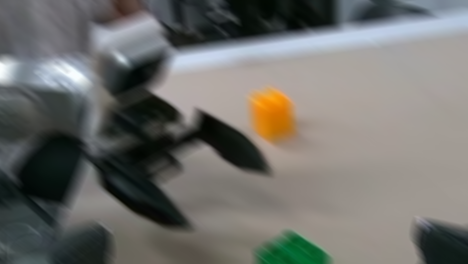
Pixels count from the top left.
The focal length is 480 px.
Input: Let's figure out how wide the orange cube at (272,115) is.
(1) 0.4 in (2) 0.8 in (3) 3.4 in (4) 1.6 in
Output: 4
